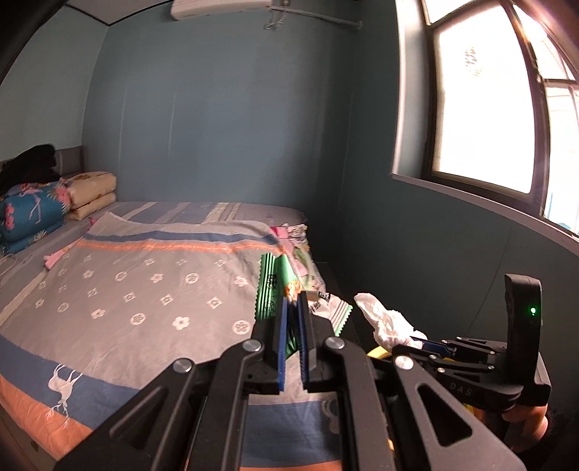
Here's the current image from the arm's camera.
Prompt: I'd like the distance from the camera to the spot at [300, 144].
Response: Roughly 1.60 m

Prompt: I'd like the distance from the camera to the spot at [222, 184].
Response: Roughly 1.70 m

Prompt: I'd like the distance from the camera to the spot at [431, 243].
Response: Roughly 0.63 m

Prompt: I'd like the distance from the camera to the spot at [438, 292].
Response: Roughly 0.57 m

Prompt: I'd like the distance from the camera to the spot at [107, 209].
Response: Roughly 1.40 m

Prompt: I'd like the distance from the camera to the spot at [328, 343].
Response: Roughly 0.08 m

